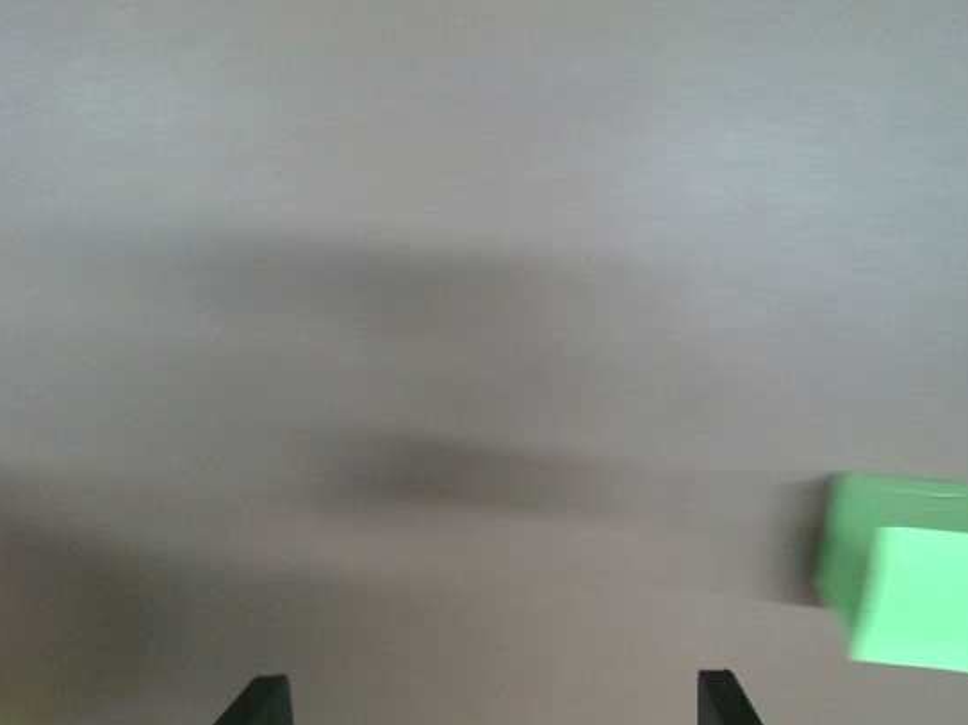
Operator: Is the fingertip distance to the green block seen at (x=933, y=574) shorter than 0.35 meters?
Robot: yes
